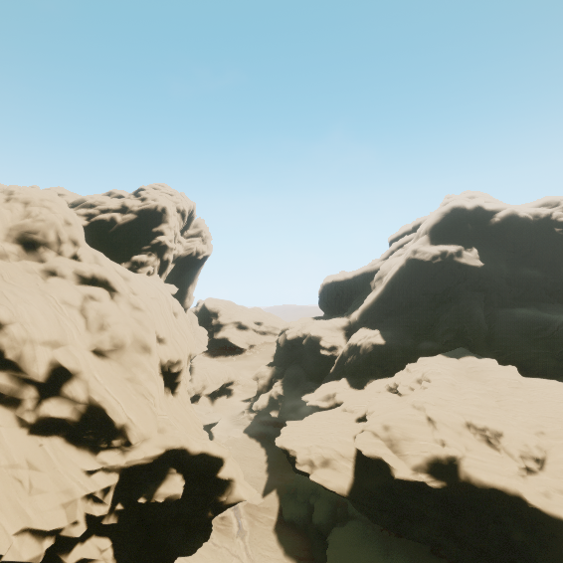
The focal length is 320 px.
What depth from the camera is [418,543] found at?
34.9 m

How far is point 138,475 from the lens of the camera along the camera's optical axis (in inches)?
874

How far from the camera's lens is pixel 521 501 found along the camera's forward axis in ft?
82.6

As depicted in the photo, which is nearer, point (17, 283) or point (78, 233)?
point (17, 283)

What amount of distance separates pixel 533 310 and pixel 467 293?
1062cm

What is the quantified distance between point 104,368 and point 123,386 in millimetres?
2185

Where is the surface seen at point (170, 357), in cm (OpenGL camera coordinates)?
(-1113, -764, -3264)

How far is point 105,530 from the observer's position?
19.9 metres

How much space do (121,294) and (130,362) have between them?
7.48 meters

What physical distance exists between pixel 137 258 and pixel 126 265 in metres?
1.82

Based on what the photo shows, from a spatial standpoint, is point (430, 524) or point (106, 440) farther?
point (430, 524)

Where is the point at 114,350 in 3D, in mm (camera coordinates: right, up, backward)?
(-13920, -5773, -27293)

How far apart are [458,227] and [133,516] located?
73003mm

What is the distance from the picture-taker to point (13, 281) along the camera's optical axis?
2816 cm

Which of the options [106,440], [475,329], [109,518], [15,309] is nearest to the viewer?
[109,518]

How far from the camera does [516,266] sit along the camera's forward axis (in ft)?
201

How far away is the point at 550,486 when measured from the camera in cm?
2550

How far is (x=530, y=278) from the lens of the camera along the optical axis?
57.9 metres

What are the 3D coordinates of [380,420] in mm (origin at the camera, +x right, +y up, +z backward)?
(10456, -14589, -33561)

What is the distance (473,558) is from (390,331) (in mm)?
35548

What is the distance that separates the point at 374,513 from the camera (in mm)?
31922

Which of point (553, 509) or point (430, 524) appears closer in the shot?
point (553, 509)

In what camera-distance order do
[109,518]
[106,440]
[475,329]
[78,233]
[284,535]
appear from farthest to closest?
1. [475,329]
2. [284,535]
3. [78,233]
4. [106,440]
5. [109,518]
